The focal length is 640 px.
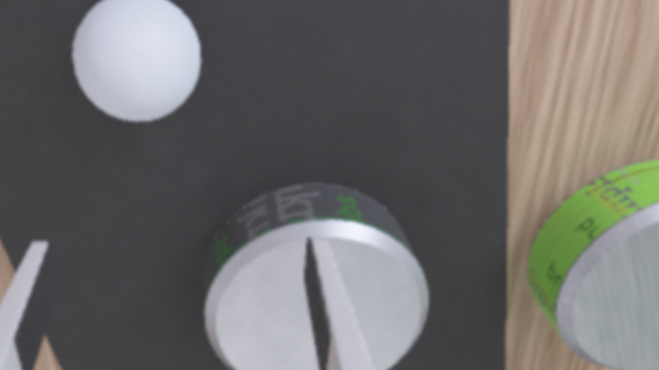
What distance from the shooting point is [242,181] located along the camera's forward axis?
0.247 m

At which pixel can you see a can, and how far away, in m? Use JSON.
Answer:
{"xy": [273, 289], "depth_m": 0.231}

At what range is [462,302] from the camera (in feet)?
0.965

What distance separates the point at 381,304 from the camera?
0.242 m

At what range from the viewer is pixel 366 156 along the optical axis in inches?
9.88

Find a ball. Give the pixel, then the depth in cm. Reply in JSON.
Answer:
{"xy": [136, 57], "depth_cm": 17.8}
